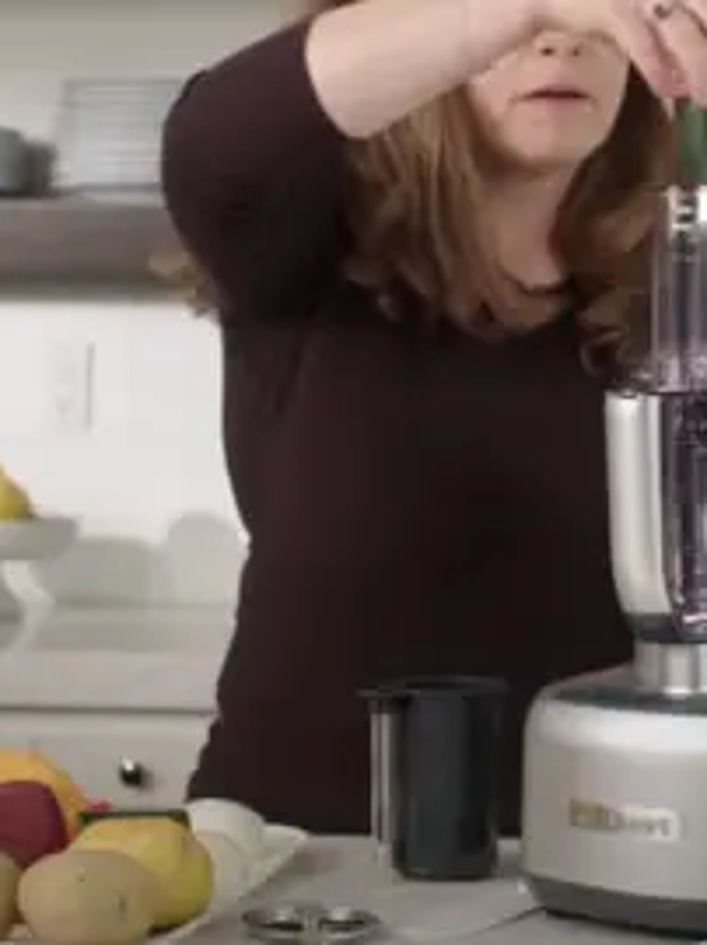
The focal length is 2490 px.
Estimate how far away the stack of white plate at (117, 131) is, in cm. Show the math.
Edge pixels: (53, 189), (183, 80)
Actual size ≈ 18.0 cm
Size in pixels = sqrt((183 - 53)^2 + (189 - 80)^2) = 170 px
Distance from the camera = focal length * actual size / size in pixels = 2490 * 18.0 / 170 = 263.6 cm
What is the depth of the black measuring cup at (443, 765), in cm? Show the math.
Edge pixels: (434, 676), (434, 880)
Actual size ≈ 10.1 cm
Size in pixels = 880 - 676 = 204 px
Distance from the camera = focal length * actual size / size in pixels = 2490 * 10.1 / 204 = 123.3 cm
